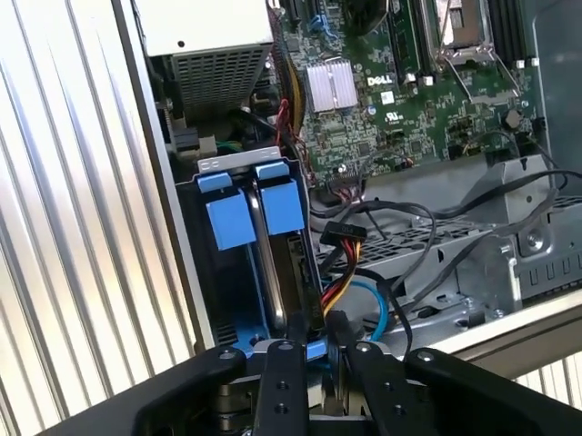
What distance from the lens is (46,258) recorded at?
0.313 meters

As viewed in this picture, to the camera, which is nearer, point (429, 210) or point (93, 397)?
point (93, 397)

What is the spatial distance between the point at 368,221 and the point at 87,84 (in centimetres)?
28.9

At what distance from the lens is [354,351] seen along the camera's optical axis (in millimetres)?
111

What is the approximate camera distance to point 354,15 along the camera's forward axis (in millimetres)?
321

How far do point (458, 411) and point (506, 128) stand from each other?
388 mm

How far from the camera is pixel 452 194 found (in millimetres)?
394

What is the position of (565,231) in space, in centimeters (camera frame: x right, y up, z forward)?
(24.6, -0.8, 32.0)

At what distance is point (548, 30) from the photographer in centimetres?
37.8

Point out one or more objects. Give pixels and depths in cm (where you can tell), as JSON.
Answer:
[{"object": "disk", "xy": [286, 282], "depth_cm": 20.3}, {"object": "wires", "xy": [350, 269]}]

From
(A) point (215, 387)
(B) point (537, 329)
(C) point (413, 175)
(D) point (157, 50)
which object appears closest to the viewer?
(A) point (215, 387)

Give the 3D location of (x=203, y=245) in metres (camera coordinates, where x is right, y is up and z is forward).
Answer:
(-0.080, -0.021, 0.325)

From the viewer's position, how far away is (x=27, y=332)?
12.30 inches

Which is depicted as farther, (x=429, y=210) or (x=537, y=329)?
(x=429, y=210)

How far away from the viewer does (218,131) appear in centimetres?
32.3

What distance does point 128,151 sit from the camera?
0.324 meters

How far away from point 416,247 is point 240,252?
0.154 meters

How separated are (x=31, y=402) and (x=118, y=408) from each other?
0.325 m
